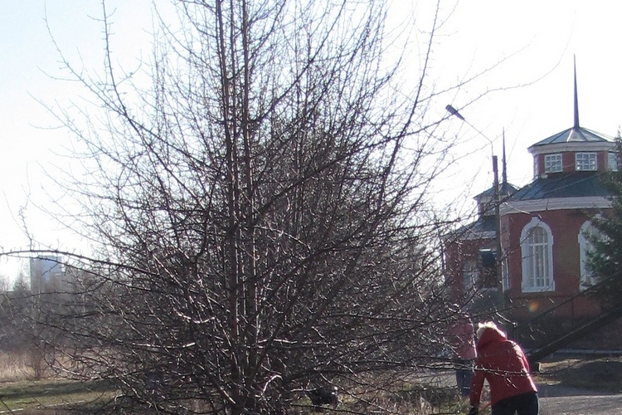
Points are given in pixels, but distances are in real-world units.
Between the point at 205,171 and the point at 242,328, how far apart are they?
3.62 feet

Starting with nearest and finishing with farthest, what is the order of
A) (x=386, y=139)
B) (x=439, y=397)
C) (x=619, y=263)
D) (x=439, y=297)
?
(x=386, y=139) → (x=439, y=297) → (x=439, y=397) → (x=619, y=263)

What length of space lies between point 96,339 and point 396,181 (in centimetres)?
247

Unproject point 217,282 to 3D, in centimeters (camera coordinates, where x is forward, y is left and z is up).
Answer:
(644, 63, -51)

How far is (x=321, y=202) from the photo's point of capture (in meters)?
6.58

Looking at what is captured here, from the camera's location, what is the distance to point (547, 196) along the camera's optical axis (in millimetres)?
35727

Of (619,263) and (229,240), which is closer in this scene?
(229,240)

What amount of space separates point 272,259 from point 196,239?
20.8 inches

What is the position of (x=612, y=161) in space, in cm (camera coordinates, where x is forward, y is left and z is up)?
(3850, -1254, 192)

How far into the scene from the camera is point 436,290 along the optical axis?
303 inches

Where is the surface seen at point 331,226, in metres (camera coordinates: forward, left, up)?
(6.31, -0.14, -0.13)

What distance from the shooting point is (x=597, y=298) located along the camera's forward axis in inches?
1264

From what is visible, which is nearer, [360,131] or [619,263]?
[360,131]

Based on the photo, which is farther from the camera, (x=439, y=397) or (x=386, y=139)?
(x=439, y=397)

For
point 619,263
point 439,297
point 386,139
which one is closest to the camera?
point 386,139

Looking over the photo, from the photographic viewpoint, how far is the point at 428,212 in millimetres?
7354

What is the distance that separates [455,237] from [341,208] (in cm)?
139

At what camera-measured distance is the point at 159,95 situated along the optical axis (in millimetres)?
6974

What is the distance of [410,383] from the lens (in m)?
8.28

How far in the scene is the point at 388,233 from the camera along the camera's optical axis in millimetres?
6508

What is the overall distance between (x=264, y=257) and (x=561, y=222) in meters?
31.9

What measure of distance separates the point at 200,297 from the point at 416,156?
5.80 feet

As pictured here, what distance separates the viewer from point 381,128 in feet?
21.3
